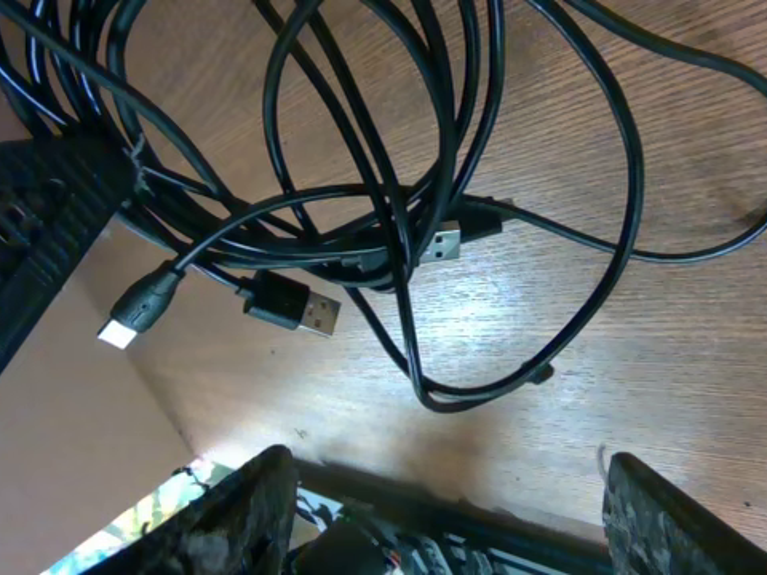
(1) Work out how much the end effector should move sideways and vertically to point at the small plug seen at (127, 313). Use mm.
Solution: left by 96 mm, then up by 1 mm
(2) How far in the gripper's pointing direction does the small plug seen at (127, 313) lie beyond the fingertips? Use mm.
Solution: 62 mm
